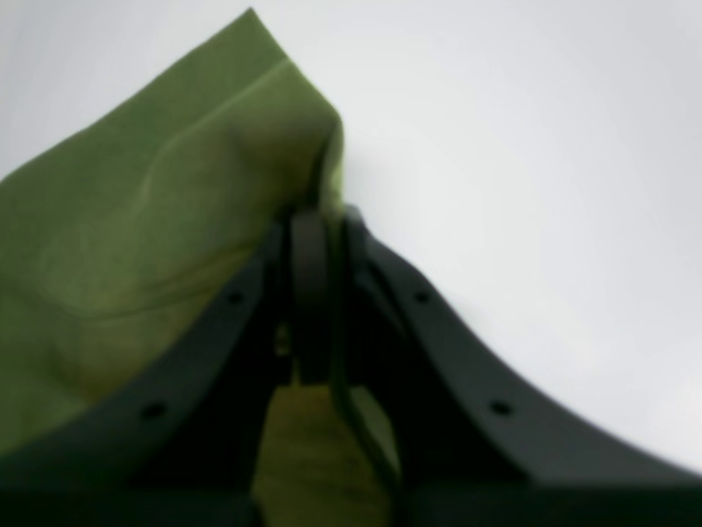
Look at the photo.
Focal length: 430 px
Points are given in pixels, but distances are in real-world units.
### Please determine how far apart point (212, 352) and point (265, 274) are. No need to be exact.
2 centimetres

### which is deeper point (389, 283) or point (658, 506)
point (389, 283)

### Give me the difference in range between point (265, 274) and point (148, 400), the first being farther. No need to be exact.
3 centimetres

### What depth does the camera see point (177, 417) at? No need to be exact.
6 centimetres

### Now find how far point (658, 506) is from point (148, 400). No need to be exact.
6 centimetres

### Distance from point (177, 417) to point (389, 283)? No need to be exact.
4 centimetres

### Depth to point (212, 352), please. No need to be exact.
7 centimetres

### i need the depth for point (201, 386)
No need to be exact.
6 centimetres

